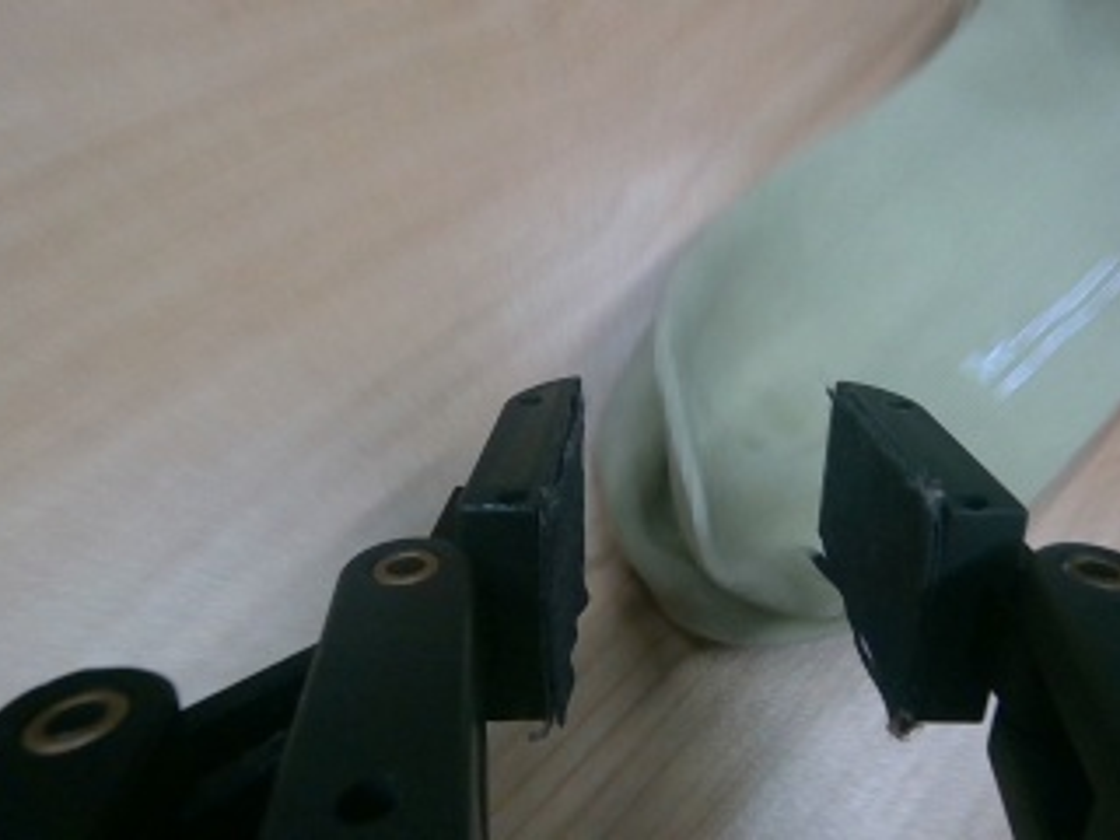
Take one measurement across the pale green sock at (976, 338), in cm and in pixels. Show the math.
Actual size ≈ 8.1 cm
Edges: (819, 146), (1069, 452)
Apparent size = √((1069 − 819)² + (452 − 146)²) = 395 px
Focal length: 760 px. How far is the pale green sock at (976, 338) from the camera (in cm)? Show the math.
Depth = focal length × actual size ÷ apparent size = 760 × 8.1 ÷ 395 = 15.6 cm
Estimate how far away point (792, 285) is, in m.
0.147
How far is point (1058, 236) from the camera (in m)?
0.164
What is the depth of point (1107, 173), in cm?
17.3
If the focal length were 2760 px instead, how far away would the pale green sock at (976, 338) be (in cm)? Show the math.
Depth = focal length × actual size ÷ apparent size = 2760 × 8.1 ÷ 395 = 56.6 cm
